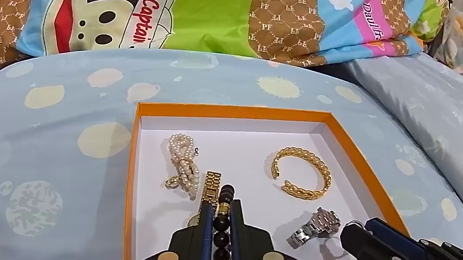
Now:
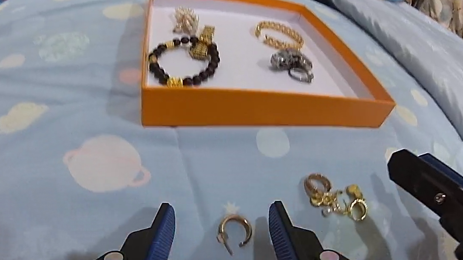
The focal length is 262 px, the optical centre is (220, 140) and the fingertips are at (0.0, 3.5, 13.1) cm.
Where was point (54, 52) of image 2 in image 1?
[22, 216]
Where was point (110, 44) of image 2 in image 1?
[87, 210]
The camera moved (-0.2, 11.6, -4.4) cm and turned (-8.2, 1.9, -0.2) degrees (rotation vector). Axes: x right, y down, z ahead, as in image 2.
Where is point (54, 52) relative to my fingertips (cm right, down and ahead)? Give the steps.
Match in image 1: (22, 216)
Lens distortion: too large to triangulate
Depth ≈ 19.4 cm
Right of the camera ≈ -15.1 cm
Down from the camera ≈ -8.1 cm
Offset = (right, down, depth) − fingertips = (-15.1, -8.1, 19.4) − (0.0, 3.5, 13.1) = (-15.1, -11.6, 6.3) cm
Would closing now pinch that exact spot? no
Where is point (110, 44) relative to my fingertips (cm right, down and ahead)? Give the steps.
Match in image 1: (87, 210)
Lens distortion: too large to triangulate
Depth ≈ 21.3 cm
Right of the camera ≈ -10.0 cm
Down from the camera ≈ -8.8 cm
Offset = (right, down, depth) − fingertips = (-10.0, -8.8, 21.3) − (0.0, 3.5, 13.1) = (-10.0, -12.3, 8.2) cm
Would closing now pinch that exact spot? no
